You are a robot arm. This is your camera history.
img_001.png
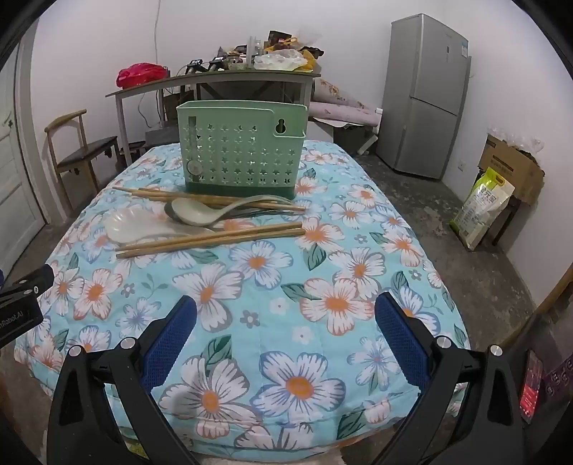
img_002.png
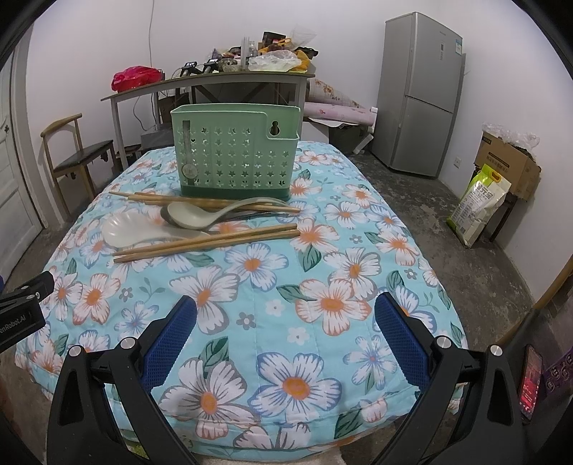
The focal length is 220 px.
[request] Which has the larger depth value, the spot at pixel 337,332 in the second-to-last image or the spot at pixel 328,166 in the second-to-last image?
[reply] The spot at pixel 328,166 in the second-to-last image.
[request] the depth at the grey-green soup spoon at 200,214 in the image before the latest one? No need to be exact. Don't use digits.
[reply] Twenty-seven centimetres.
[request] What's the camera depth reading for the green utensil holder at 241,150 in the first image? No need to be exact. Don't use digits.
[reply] Twenty-eight centimetres.
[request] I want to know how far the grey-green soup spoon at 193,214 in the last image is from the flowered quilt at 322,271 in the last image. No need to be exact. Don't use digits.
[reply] Eighteen centimetres.
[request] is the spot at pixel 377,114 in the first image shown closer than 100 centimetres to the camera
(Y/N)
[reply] N.
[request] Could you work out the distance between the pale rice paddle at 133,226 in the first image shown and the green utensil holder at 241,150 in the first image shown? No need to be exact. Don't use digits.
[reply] Eighteen centimetres.
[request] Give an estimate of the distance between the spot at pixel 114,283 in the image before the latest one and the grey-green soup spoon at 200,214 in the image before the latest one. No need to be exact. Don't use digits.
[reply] Fourteen centimetres.
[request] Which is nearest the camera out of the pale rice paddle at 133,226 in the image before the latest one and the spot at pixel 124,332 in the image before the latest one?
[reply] The spot at pixel 124,332 in the image before the latest one.
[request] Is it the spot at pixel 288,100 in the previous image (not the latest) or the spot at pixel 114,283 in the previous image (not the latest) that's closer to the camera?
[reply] The spot at pixel 114,283 in the previous image (not the latest).
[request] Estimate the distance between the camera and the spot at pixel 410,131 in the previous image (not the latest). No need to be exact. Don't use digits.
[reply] One hundred fifty-five centimetres.
